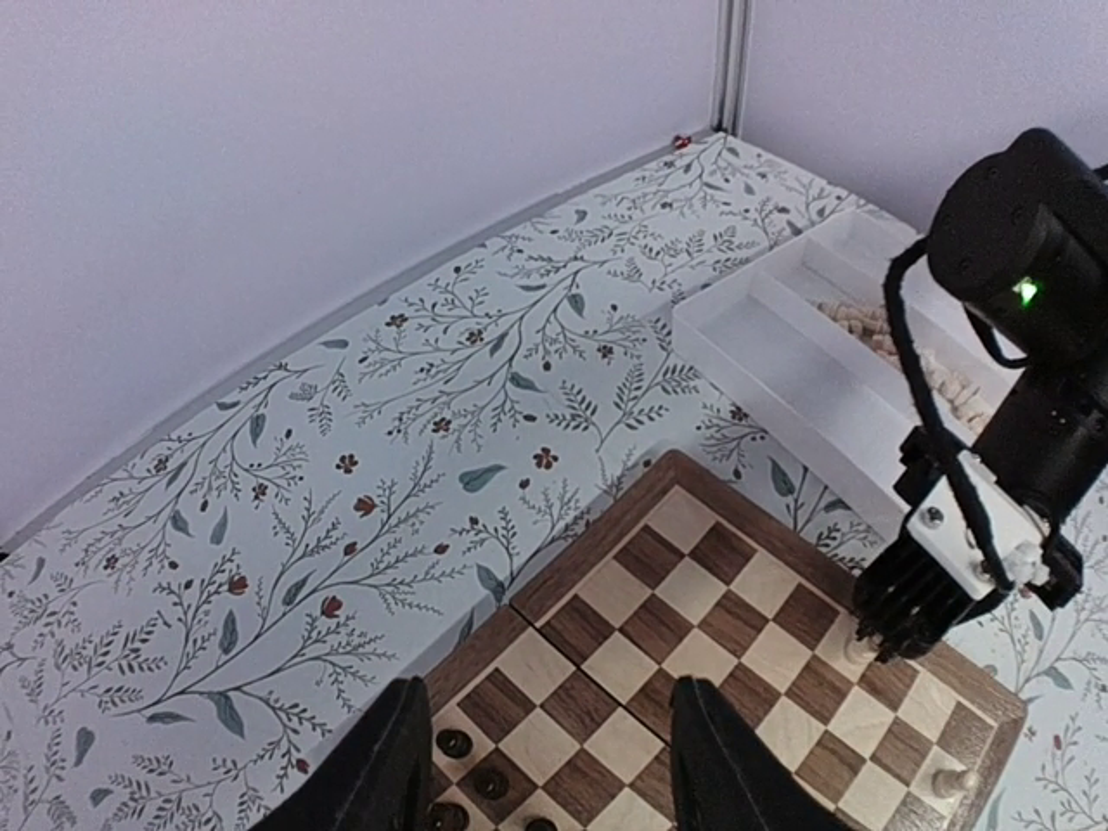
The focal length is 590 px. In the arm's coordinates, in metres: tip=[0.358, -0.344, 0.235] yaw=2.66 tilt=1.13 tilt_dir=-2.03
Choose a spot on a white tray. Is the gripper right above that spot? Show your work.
White tray: at (828, 399)
Going straight down, the gripper lands at: (569, 776)
Gap right in the image ≈ 0.200 m
Gap up in the image ≈ 0.246 m
Image right, in the arm's axes = (cos(yaw), sin(yaw)) = (cos(2.66), sin(2.66)) = (-0.886, 0.463)
Image up, in the arm's axes = (-sin(yaw), cos(yaw)) = (-0.463, -0.886)
Move = gap right × image right + gap up × image up = 0.200 × (-0.886, 0.463) + 0.246 × (-0.463, -0.886) = (-0.291, -0.125) m
Goal = tip + move = (0.358, -0.344) + (-0.291, -0.125) = (0.067, -0.469) m
Distance to move = √((-0.291)² + (-0.125)²) = 0.317 m
Lined up (within 0.02 m)? 0.317 ≥ 0.02, so no
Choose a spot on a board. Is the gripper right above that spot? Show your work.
Board: at (686, 580)
Going straight down, the gripper lands at: (569, 776)
Gap right in the image ≈ 0.066 m
Gap up in the image ≈ 0.105 m
Image right, in the arm's axes = (cos(yaw), sin(yaw)) = (cos(2.66), sin(2.66)) = (-0.886, 0.463)
Image up, in the arm's axes = (-sin(yaw), cos(yaw)) = (-0.463, -0.886)
Move = gap right × image right + gap up × image up = 0.066 × (-0.886, 0.463) + 0.105 × (-0.463, -0.886) = (-0.107, -0.062) m
Goal = tip + move = (0.358, -0.344) + (-0.107, -0.062) = (0.251, -0.406) m
Distance to move = √((-0.107)² + (-0.062)²) = 0.124 m
Lined up (within 0.02 m)? 0.124 ≥ 0.02, so no
